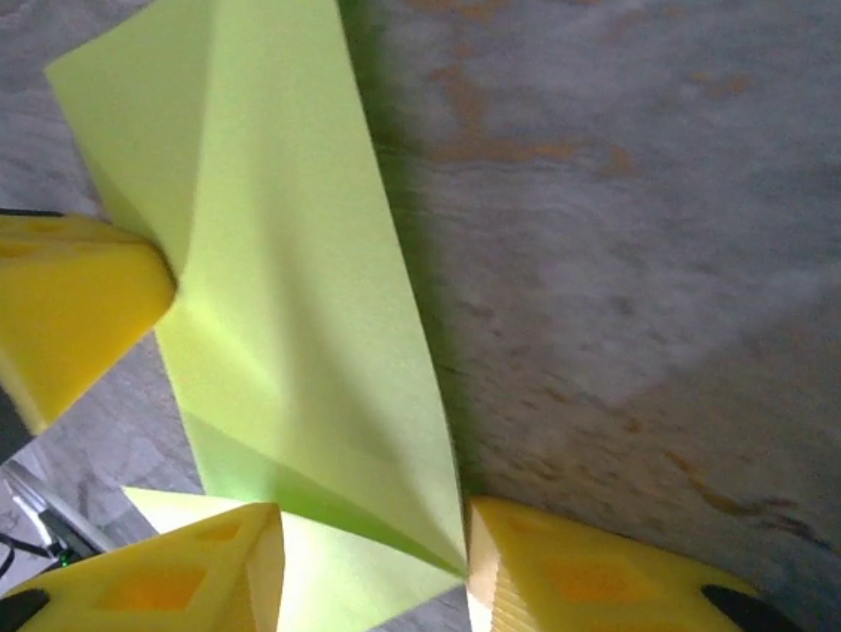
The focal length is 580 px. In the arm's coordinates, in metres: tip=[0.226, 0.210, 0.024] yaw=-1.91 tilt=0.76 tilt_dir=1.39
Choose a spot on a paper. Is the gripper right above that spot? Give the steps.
Paper: pixel (277, 262)
Where the gripper would land: (400, 501)
Offset right in the picture ~ -0.028 m
Offset up in the picture ~ 0.036 m
Picture right, in the arm's axes = (cos(yaw), sin(yaw)) = (cos(-1.91), sin(-1.91)) = (-0.333, -0.943)
Picture up, in the arm's axes = (-sin(yaw), cos(yaw)) = (0.943, -0.333)
Move = offset right * picture right + offset up * picture up = -0.028 * (-0.333, -0.943) + 0.036 * (0.943, -0.333) = (0.043, 0.014) m
Target = tip + move = (0.226, 0.210) + (0.043, 0.014) = (0.269, 0.224) m
Distance to move = sqrt(0.043**2 + 0.014**2) = 0.045 m
Lined up (within 0.02 m)? 0.045 >= 0.02, so no
